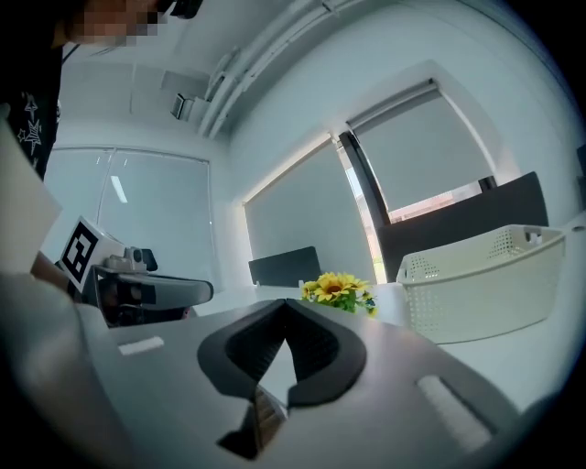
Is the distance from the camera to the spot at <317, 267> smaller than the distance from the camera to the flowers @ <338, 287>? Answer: No.
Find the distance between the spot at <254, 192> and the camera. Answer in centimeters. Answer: Somewhere near 146.8 cm.
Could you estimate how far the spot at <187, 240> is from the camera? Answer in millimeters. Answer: About 1180 mm.
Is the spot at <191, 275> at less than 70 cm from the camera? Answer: No.
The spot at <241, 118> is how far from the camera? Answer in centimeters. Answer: It's roughly 149.2 cm from the lens.
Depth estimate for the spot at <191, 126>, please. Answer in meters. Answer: It's about 1.361 m away.
